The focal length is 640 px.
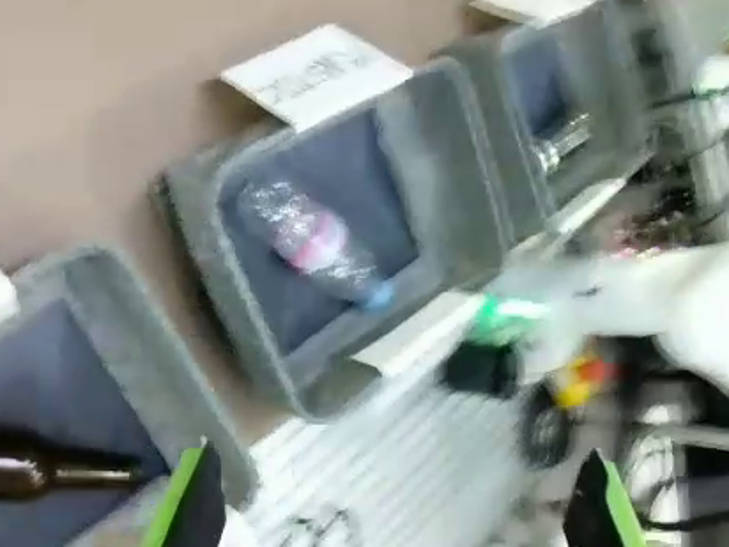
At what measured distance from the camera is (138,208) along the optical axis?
1.575 feet

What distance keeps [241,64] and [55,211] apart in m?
0.19

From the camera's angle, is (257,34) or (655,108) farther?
(655,108)

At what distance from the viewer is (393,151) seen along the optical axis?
63.4 cm

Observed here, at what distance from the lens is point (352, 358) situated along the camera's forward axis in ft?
1.85

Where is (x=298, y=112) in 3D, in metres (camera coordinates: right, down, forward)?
(-0.049, -0.120, 0.465)

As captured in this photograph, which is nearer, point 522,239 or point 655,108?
point 522,239

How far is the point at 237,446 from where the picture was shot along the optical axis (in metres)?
0.42

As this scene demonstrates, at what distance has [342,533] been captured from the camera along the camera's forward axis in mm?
794

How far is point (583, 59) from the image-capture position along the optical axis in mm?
812

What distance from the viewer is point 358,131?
609 millimetres

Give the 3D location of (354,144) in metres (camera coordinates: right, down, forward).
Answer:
(-0.009, -0.124, 0.608)

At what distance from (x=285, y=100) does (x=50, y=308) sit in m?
0.23

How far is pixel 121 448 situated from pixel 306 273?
215mm

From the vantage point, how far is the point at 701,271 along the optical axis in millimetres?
740

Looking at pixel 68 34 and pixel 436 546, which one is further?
pixel 436 546

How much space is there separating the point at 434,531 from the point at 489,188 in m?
0.56

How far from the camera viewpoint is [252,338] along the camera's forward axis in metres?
0.46

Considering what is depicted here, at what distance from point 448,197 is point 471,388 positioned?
1.135ft

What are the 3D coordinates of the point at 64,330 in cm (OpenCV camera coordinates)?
(-22.1, 4.0, 43.7)

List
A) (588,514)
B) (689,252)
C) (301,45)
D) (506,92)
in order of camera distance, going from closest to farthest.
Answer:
(588,514), (301,45), (506,92), (689,252)

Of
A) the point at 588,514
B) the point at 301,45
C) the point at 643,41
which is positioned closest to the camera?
the point at 588,514

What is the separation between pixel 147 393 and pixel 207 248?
122mm
